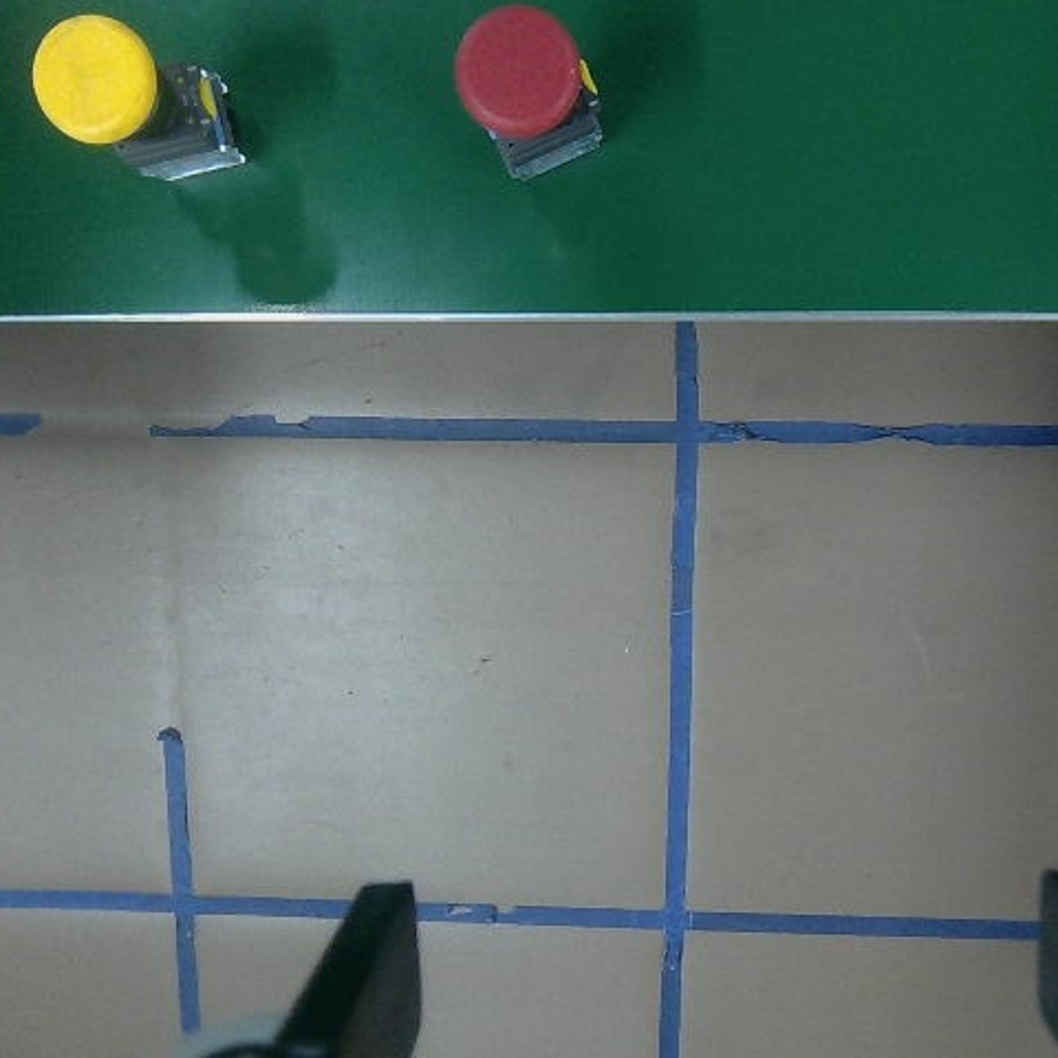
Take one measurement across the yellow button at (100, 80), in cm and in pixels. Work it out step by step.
True size ≈ 3.7 cm
Opposite edges: (34, 80), (157, 80)
Size in pixels = 157 − 34 = 123 px
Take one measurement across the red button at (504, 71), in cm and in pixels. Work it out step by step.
True size ≈ 3.9 cm
Opposite edges: (455, 71), (578, 71)
Size in pixels = 578 − 455 = 123 px
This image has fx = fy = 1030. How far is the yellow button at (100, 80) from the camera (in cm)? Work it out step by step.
Depth = focal length × true size ÷ size in pixels = 1030 × 3.7 ÷ 123 = 31.0 cm
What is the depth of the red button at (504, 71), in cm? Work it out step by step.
Depth = focal length × true size ÷ size in pixels = 1030 × 3.9 ÷ 123 = 32.7 cm
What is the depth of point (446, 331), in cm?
46.6
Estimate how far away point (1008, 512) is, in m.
0.469
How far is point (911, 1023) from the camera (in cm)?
50.9
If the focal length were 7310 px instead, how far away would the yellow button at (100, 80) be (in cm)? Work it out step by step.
Depth = focal length × true size ÷ size in pixels = 7310 × 3.7 ÷ 123 = 219.9 cm
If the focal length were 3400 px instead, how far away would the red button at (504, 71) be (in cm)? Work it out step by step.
Depth = focal length × true size ÷ size in pixels = 3400 × 3.9 ÷ 123 = 107.8 cm
